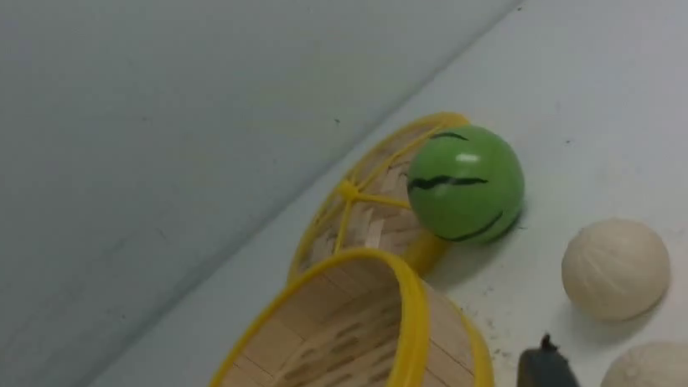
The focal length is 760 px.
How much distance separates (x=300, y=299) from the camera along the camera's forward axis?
54.6 centimetres

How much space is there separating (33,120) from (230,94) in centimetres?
20.9

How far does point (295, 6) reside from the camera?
766mm

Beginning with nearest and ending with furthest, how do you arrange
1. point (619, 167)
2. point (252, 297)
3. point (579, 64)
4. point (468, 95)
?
point (619, 167) < point (579, 64) < point (468, 95) < point (252, 297)

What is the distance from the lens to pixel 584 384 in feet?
1.20

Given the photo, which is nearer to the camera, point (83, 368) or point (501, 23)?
point (501, 23)

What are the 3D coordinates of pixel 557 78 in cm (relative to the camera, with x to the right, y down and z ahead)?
(16.3, -8.8, 58.8)

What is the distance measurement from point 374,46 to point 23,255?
0.48 meters

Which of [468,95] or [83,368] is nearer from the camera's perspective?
[468,95]

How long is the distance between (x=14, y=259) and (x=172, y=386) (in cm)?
25.2

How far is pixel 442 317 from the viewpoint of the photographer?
16.74 inches

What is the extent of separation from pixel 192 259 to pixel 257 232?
0.09 metres

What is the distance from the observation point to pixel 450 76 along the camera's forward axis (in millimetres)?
772

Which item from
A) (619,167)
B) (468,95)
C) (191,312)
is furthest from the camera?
(191,312)

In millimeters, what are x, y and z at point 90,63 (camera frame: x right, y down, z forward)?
(-259, -133, 779)

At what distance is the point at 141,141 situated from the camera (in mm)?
830

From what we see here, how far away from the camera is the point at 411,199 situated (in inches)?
19.57

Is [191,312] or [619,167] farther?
[191,312]

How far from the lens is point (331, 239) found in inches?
25.21

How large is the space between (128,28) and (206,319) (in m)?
0.33

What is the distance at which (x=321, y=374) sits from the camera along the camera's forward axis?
1.688ft

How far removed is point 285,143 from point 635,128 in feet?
1.47

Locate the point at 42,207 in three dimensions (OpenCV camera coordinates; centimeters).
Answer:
(-34.2, 1.6, 85.8)
